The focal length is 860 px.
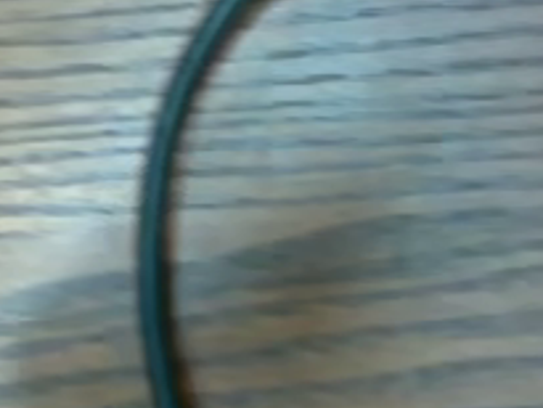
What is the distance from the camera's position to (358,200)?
0.160 metres

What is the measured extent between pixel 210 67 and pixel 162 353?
0.053 m

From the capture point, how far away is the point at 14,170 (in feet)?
0.526

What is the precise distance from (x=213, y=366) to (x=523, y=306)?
0.055 m

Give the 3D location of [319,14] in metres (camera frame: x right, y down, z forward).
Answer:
(0.007, -0.033, 0.161)

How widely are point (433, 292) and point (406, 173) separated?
0.022 metres

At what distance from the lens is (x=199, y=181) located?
160 mm

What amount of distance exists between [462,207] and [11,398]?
0.297ft

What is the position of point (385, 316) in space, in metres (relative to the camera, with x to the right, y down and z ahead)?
(0.020, 0.020, 0.160)

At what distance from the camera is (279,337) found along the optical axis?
0.525 feet

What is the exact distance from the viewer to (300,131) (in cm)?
16.1

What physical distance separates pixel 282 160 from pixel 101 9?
44 millimetres

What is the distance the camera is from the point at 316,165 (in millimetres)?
161

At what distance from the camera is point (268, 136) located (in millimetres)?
161

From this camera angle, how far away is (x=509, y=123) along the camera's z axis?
161mm

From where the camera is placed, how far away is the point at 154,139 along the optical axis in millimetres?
160

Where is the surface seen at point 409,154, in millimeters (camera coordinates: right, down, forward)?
(23, -8, 161)
